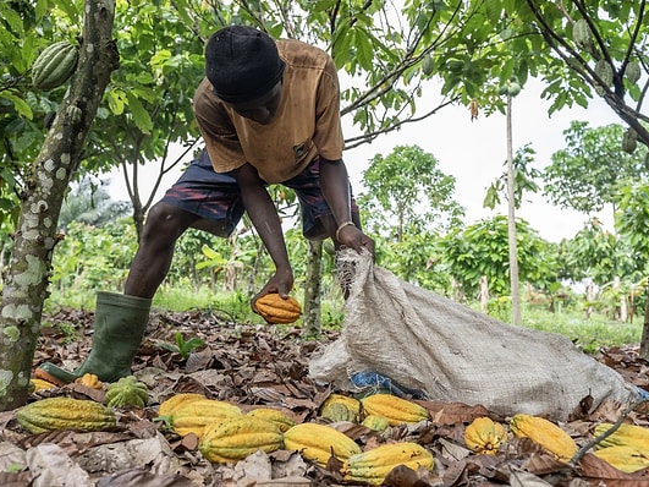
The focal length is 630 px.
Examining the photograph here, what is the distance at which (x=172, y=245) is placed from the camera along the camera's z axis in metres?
2.12

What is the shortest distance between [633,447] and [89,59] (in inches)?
60.1

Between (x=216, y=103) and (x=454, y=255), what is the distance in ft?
30.9

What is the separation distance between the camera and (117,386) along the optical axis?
166cm

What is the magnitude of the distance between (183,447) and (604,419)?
43.1 inches

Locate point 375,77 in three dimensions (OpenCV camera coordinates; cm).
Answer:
(31, -99, 376)

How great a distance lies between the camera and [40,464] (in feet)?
3.66

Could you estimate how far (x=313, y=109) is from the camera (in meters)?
1.99

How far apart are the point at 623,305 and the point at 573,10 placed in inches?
404

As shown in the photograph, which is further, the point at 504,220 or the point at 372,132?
the point at 504,220

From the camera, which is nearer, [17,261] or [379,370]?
[17,261]

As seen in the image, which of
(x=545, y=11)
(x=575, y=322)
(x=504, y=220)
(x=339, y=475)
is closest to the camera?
(x=339, y=475)

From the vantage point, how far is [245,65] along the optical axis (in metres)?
1.67

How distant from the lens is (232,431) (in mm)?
1263

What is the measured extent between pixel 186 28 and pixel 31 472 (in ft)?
10.8

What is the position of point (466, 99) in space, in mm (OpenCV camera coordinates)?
(805, -815, 3561)

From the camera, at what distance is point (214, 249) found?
42.8 feet

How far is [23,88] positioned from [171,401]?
182 cm

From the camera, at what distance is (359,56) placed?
2591 millimetres

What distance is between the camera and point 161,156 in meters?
4.82

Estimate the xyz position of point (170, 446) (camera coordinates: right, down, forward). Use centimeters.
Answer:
(-32, 42, 130)

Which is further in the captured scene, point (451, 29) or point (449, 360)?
point (451, 29)

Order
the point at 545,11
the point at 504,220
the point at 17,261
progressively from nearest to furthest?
the point at 17,261, the point at 545,11, the point at 504,220
